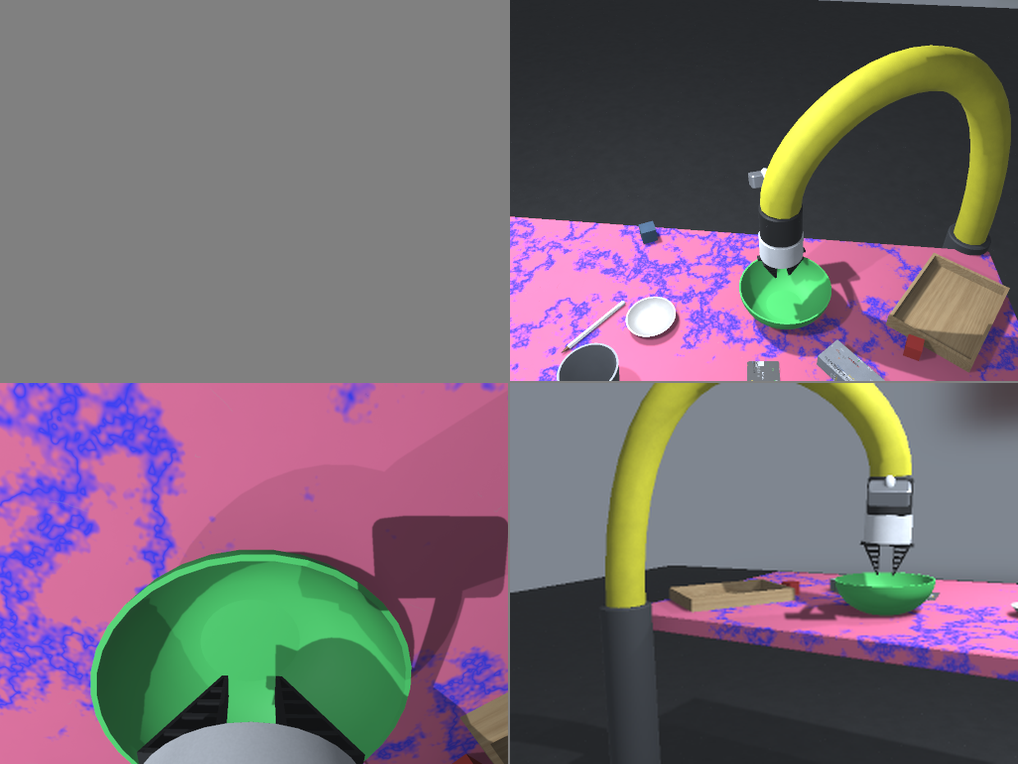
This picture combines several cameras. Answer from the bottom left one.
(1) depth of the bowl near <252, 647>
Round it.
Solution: 9 in.
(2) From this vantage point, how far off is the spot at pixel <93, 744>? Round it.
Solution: 10 in.
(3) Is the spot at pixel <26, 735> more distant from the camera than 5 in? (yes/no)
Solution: Yes.
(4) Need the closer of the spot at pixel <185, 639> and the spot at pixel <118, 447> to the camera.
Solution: The spot at pixel <118, 447>.
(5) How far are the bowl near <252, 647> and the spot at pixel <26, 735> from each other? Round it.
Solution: 8 in.
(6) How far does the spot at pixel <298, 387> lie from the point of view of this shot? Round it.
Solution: 6 in.
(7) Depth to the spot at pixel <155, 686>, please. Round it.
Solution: 8 in.
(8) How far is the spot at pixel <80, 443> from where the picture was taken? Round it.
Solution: 7 in.
